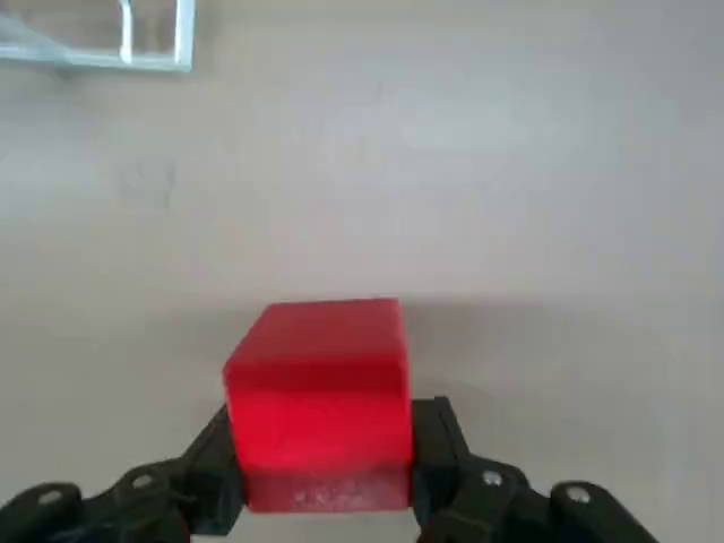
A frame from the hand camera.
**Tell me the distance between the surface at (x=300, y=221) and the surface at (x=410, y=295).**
2.7 inches

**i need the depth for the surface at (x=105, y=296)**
9.6 inches

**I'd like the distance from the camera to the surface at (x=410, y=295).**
9.0 inches

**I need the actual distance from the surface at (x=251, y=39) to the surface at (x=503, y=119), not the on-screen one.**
5.3 inches

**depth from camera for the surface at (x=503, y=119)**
8.5 inches

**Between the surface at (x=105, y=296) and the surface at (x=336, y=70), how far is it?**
6.9 inches

